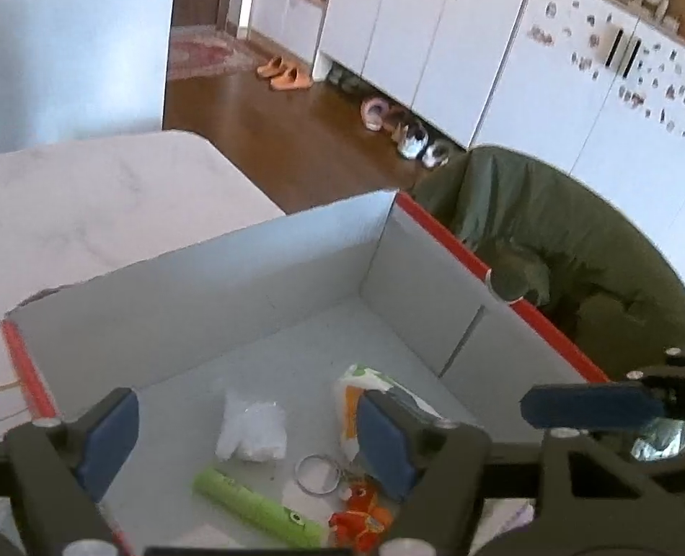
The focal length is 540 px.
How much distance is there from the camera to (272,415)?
31.9 cm

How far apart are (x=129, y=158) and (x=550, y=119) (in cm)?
160.3

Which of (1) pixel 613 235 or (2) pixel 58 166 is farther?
(1) pixel 613 235

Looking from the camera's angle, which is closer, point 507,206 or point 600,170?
point 507,206

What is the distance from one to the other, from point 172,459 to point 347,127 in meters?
2.21

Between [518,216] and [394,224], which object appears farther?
[518,216]

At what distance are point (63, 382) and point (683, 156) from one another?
1733mm

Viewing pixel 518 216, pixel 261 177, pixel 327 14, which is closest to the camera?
pixel 518 216

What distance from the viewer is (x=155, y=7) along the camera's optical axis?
3.639 feet

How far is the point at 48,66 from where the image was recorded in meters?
1.03

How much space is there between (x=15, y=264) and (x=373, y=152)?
6.564ft

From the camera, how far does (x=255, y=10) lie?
9.024 ft

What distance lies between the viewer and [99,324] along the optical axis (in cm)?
26.6

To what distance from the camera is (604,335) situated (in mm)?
614

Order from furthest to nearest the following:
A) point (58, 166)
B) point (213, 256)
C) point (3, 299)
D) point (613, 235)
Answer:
point (613, 235) > point (58, 166) > point (3, 299) > point (213, 256)

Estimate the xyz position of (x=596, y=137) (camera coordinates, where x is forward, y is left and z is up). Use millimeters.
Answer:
(1616, -867, 457)

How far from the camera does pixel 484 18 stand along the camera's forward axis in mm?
1781

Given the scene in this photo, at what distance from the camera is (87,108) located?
46.12 inches

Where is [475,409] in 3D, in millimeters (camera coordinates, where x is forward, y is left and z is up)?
(388, -102, -98)

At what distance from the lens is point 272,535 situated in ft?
0.93

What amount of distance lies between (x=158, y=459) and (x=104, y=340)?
82 mm

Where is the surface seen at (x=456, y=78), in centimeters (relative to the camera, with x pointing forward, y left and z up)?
(197.5, -46.7, 77.0)

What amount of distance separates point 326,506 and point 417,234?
0.20 metres
